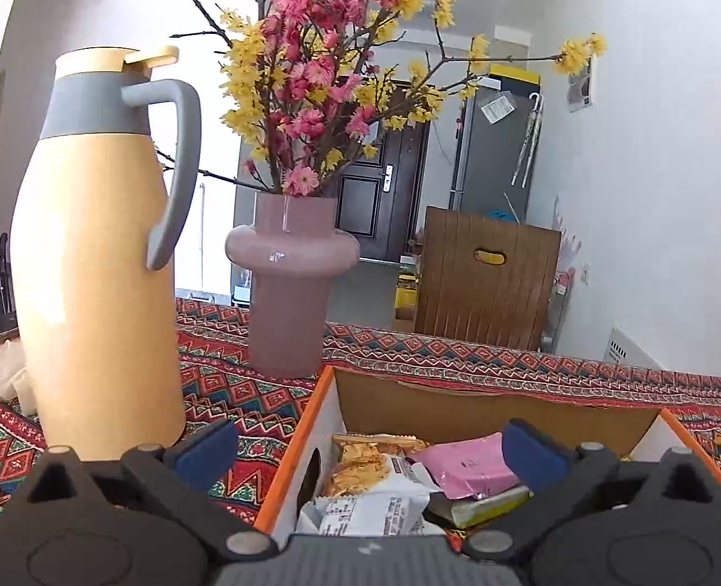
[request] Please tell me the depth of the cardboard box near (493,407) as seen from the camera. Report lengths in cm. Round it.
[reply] 33
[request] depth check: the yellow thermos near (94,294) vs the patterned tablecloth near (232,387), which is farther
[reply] patterned tablecloth
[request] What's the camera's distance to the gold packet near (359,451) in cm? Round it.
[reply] 28
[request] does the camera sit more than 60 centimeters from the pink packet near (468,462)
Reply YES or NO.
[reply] NO
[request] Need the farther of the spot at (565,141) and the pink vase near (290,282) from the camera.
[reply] spot at (565,141)
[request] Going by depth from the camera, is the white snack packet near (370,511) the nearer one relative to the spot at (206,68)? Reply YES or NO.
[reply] YES
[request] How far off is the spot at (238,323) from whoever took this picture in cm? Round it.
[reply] 59
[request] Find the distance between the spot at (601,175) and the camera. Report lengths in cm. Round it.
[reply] 165
